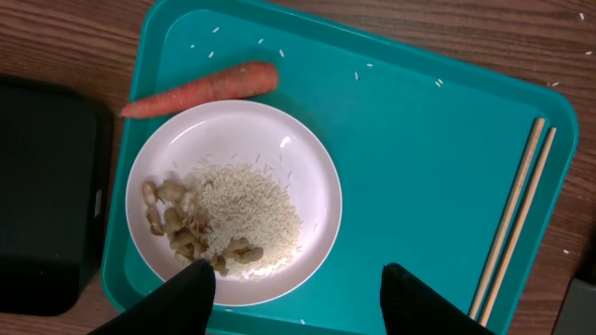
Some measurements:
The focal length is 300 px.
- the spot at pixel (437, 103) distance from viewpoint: 287 millimeters
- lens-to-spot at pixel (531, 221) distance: 310 millimeters
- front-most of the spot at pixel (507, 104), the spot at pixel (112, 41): The spot at pixel (112, 41)
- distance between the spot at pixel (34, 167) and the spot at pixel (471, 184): 405 millimeters
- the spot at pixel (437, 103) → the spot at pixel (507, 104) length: 74 millimeters
